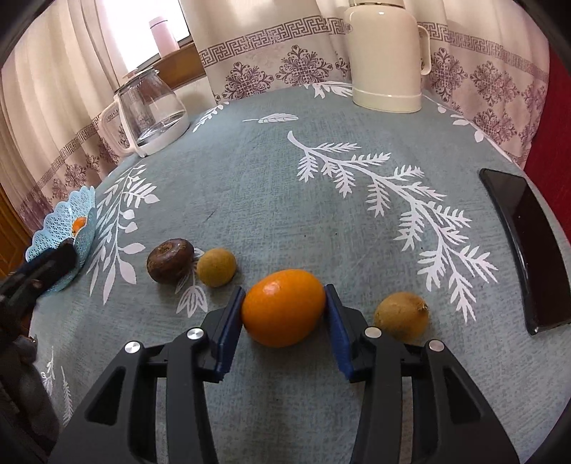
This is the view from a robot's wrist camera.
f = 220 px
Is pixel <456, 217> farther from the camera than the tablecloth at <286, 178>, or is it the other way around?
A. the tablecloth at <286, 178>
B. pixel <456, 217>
A
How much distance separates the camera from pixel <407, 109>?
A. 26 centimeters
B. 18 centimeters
A
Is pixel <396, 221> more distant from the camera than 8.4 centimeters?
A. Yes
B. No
A
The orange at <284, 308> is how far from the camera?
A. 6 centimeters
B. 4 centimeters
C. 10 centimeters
C
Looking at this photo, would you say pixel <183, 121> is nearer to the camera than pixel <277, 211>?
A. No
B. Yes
A
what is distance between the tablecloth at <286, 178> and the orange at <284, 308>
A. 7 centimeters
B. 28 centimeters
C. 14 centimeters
C
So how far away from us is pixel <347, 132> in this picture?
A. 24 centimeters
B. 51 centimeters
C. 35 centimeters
A
